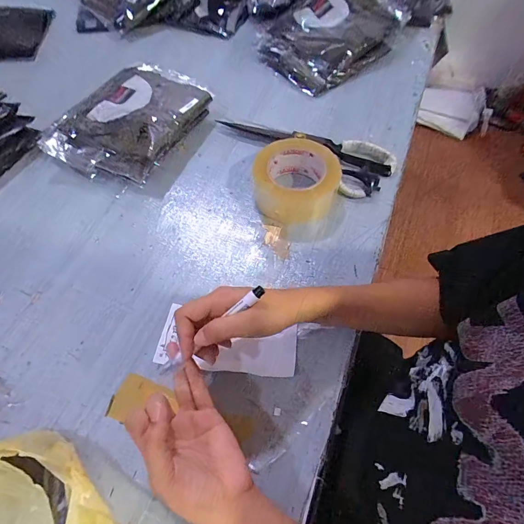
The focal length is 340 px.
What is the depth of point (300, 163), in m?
0.466
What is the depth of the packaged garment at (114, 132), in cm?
56.0
